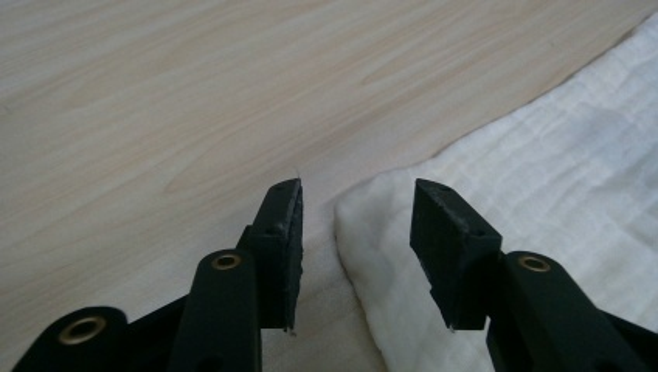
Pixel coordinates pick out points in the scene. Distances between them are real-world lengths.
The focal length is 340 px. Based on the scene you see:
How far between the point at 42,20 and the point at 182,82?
9.5 cm

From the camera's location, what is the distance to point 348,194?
5.32 inches

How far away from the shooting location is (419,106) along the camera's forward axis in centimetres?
15.7

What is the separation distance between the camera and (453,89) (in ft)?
0.531

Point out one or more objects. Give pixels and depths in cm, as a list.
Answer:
- cloth (543, 179): 13.9 cm

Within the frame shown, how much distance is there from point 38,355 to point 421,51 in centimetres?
18.1

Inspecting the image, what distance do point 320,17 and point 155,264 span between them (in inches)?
5.86

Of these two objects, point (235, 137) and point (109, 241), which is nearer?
point (109, 241)

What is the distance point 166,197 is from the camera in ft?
0.440

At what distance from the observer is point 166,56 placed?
0.170 meters

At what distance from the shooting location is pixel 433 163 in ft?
0.466

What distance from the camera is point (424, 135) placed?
0.149m

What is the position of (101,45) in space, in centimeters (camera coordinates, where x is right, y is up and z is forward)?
(-11.8, 7.3, 17.3)

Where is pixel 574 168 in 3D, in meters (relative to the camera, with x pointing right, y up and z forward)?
(0.104, 0.008, 0.141)

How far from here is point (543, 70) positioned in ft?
0.553

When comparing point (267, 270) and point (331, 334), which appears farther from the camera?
point (331, 334)

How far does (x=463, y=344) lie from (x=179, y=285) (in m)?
0.099

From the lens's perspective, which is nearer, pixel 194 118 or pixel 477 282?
pixel 477 282
